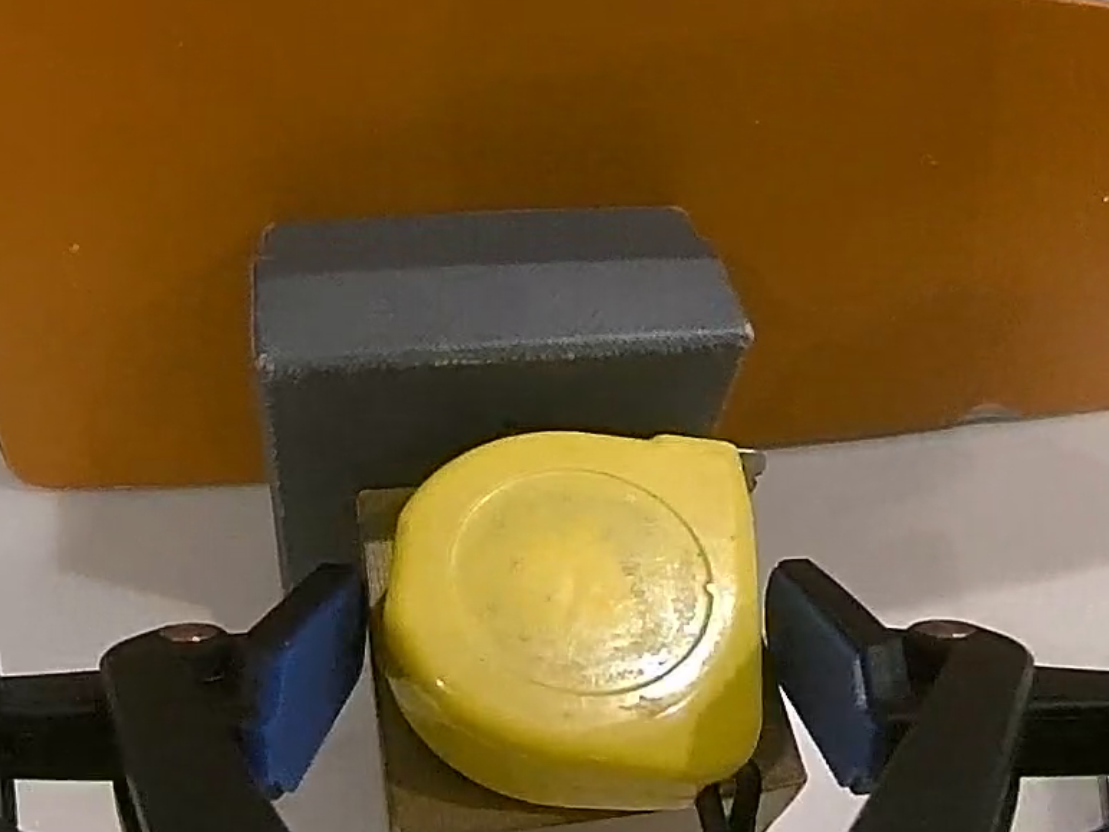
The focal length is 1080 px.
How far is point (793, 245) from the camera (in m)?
0.197
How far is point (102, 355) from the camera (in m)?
0.181
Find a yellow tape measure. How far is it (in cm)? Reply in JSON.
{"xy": [573, 632], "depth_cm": 12.4}
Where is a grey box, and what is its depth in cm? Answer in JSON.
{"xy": [494, 342], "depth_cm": 15.3}
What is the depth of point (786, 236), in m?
0.195
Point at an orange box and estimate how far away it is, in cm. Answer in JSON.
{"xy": [573, 171], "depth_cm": 17.4}
